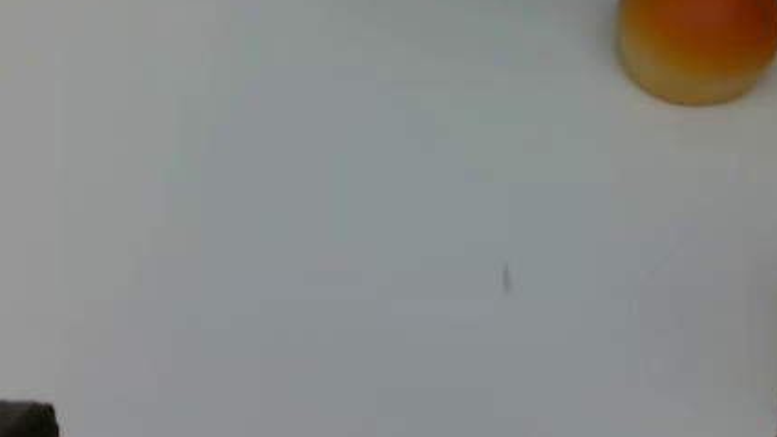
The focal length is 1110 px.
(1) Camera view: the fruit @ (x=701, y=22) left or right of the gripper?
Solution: Right, that's it.
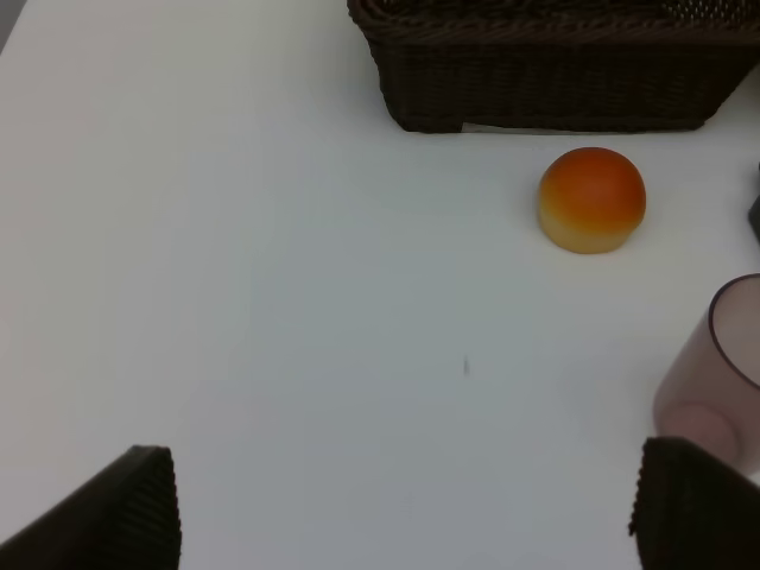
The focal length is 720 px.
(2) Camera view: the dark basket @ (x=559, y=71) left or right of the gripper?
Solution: Right, that's it.
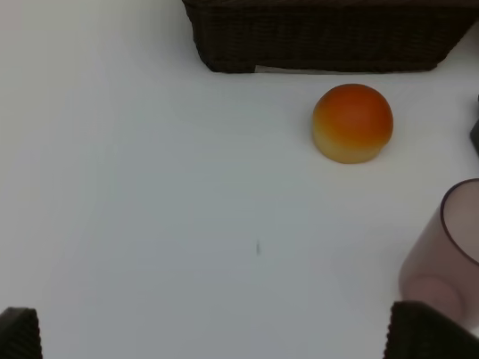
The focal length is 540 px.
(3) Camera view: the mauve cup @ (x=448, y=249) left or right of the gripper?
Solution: Right, that's it.
